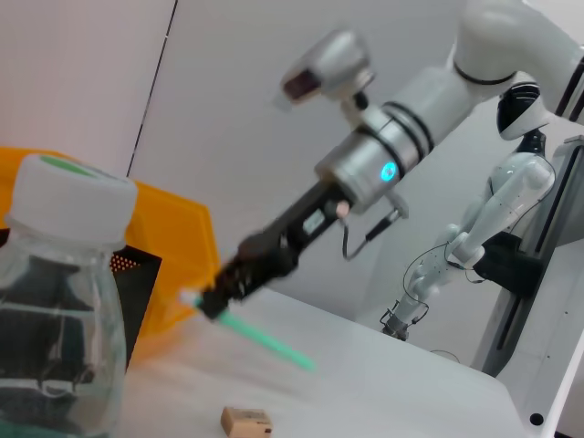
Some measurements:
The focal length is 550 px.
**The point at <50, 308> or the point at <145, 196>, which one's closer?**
point at <50, 308>

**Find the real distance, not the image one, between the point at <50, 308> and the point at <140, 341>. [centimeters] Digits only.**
34.9

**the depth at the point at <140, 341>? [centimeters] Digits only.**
48.7

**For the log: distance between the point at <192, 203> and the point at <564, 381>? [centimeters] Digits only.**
178.5

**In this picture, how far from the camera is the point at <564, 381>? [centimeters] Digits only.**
189.4

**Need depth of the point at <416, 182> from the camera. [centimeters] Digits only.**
257.1

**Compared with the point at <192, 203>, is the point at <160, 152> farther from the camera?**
Yes

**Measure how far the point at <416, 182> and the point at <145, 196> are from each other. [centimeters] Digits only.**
215.3

